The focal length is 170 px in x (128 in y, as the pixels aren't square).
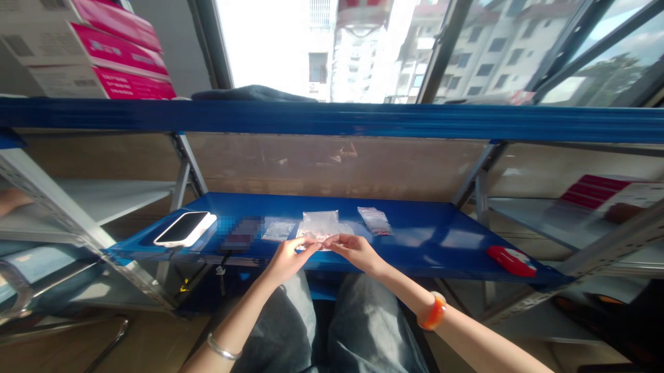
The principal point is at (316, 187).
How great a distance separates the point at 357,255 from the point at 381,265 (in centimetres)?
4.1

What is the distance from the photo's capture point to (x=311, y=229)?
520mm

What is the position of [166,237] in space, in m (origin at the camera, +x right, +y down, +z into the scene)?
(-0.424, 0.188, 0.467)

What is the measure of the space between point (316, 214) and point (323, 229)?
21.4cm

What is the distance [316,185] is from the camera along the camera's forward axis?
1381 mm

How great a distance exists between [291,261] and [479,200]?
72.7cm

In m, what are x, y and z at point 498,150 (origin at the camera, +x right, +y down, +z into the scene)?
(0.641, -0.175, 0.586)

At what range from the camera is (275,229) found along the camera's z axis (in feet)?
1.66

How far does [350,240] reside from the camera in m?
0.32

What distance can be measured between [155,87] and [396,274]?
56.9 centimetres

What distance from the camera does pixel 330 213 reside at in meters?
0.33

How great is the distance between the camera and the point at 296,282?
41.9 cm

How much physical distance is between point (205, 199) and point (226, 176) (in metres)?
0.61

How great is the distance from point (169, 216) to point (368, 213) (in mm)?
710

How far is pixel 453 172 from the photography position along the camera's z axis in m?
1.08

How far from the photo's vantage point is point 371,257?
0.28 meters

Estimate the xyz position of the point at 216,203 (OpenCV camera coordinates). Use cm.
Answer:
(-50.3, 10.6, 82.8)

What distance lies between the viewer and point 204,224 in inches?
19.41
